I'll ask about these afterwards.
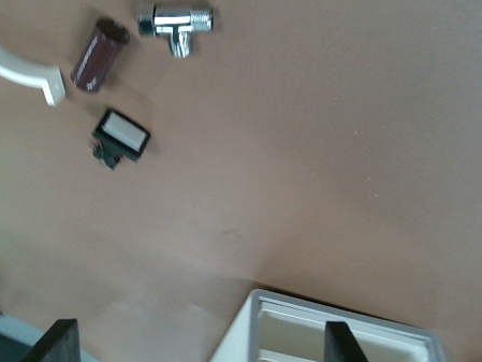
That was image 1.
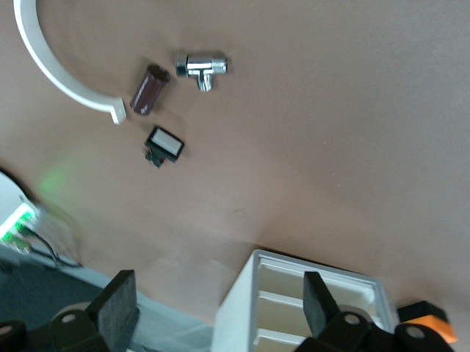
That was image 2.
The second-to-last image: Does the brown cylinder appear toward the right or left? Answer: left
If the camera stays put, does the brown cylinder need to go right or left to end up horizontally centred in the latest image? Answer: right
